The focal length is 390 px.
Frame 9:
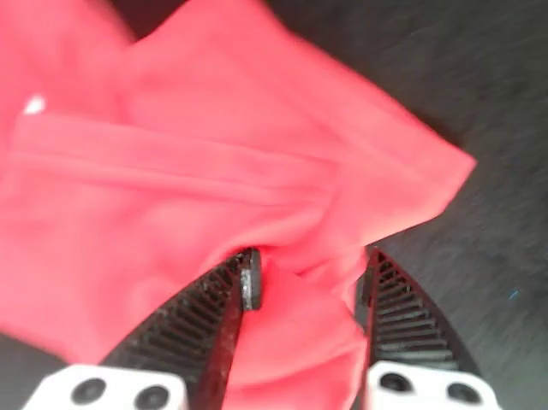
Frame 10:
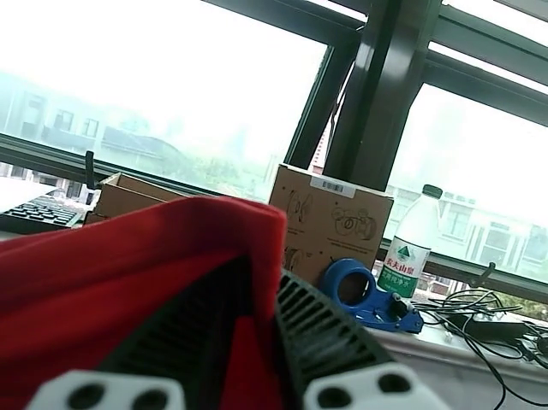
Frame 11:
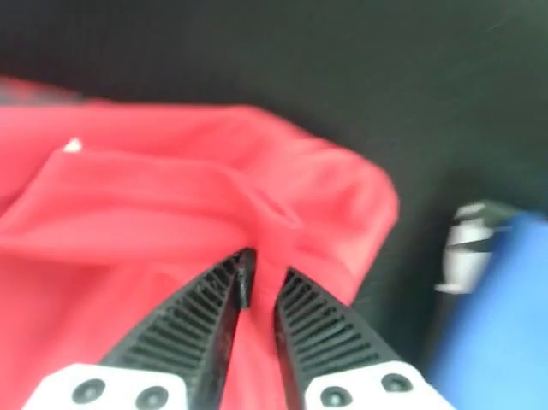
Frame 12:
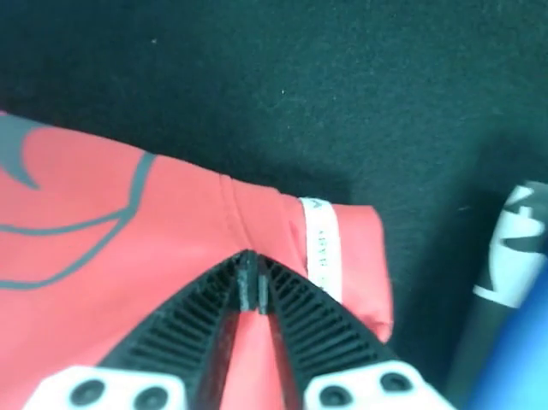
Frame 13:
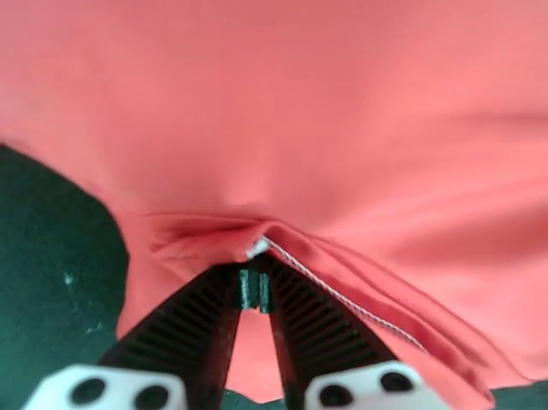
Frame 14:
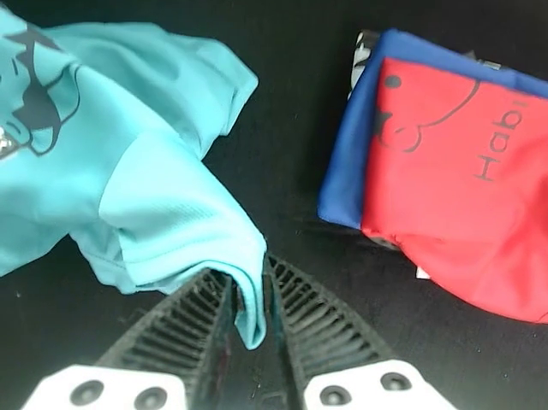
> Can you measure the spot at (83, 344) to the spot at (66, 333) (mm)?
14 mm.
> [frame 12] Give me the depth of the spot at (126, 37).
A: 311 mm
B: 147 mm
B
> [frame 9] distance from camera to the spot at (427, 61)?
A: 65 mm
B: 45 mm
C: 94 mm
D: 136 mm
D
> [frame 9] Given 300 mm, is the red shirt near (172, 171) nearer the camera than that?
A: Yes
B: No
A
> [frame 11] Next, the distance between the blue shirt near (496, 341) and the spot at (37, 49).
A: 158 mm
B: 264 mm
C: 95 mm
B
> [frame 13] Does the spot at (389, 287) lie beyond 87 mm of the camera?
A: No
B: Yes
B
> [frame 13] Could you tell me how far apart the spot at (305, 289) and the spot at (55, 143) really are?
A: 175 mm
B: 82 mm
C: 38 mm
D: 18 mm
B
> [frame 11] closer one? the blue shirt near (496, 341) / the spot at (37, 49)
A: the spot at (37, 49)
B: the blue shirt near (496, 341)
B
